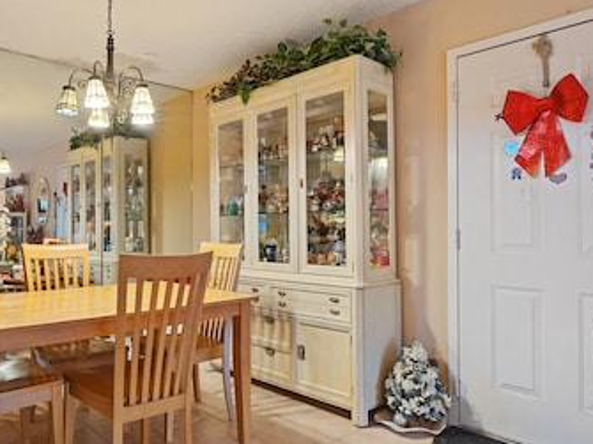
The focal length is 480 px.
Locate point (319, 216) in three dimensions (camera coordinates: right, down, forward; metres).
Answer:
(0.12, -0.03, 3.21)

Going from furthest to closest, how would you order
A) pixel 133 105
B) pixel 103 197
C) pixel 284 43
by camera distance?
pixel 103 197 > pixel 284 43 > pixel 133 105

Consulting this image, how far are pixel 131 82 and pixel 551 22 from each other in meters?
2.24

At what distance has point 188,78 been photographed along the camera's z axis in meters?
4.19

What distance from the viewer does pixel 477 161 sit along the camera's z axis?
9.40ft

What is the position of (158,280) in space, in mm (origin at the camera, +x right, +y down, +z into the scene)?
(-531, 222, 1770)

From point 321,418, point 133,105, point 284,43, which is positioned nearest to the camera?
point 133,105

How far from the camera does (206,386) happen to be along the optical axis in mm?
3337

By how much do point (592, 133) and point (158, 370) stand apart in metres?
2.23

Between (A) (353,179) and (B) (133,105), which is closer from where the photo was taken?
(B) (133,105)

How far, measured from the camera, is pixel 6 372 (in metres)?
1.86

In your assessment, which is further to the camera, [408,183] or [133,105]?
[408,183]

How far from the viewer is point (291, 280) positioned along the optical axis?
321 centimetres

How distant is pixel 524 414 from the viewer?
2.71 meters

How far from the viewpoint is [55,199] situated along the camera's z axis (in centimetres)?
394

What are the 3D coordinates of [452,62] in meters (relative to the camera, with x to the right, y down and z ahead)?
(0.82, -0.88, 2.95)

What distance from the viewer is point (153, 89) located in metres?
4.30

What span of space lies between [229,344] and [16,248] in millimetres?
2047

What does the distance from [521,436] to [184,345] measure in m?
1.83

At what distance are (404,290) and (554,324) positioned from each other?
2.53ft

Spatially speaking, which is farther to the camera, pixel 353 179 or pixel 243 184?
pixel 243 184

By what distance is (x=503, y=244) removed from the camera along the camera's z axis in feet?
9.15

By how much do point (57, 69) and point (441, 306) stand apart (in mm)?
3166
